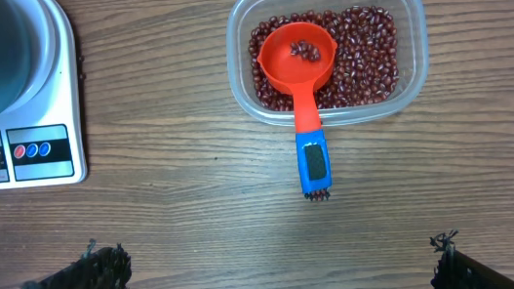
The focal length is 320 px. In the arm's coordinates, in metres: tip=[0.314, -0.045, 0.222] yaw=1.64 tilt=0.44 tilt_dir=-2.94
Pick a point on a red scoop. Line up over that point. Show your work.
Red scoop: at (297, 58)
Where the gripper would land: (299, 185)
Error right in the picture ≈ -0.003 m
Error up in the picture ≈ 0.121 m
Picture right, in the arm's axes = (cos(yaw), sin(yaw)) = (cos(1.64), sin(1.64)) = (-0.069, 0.998)
Picture up, in the arm's axes = (-sin(yaw), cos(yaw)) = (-0.998, -0.069)
Move = error right × picture right + error up × picture up = -0.003 × (-0.069, 0.998) + 0.121 × (-0.998, -0.069) = (-0.121, -0.011) m
Goal = tip + move = (0.314, -0.045) + (-0.121, -0.011) = (0.193, -0.056) m
Length of the move = √((-0.121)² + (-0.011)²) = 0.121 m
Lined up to begin with (within 0.02 m)? 0.121 ≥ 0.02, so no
